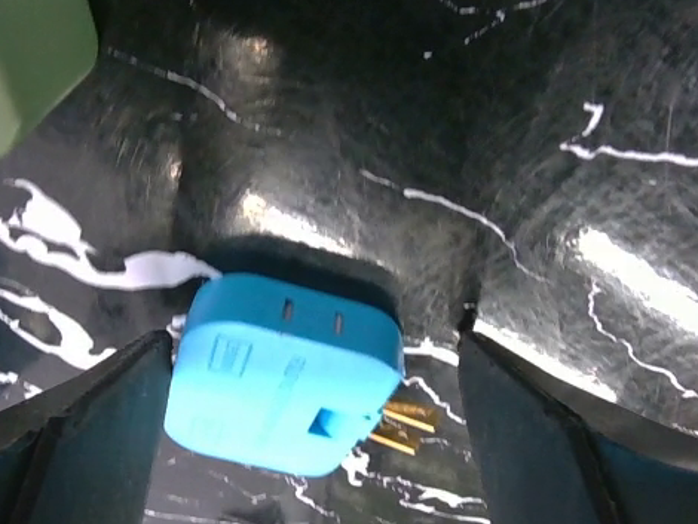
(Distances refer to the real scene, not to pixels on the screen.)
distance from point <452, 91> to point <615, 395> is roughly 108 millimeters
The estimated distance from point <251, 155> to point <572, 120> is 62 millimeters.
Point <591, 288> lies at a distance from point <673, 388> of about 50 millimeters.
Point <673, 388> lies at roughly 164 millimeters from the camera.
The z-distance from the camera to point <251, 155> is 119 millimeters.
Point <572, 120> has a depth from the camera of 110 millimeters.
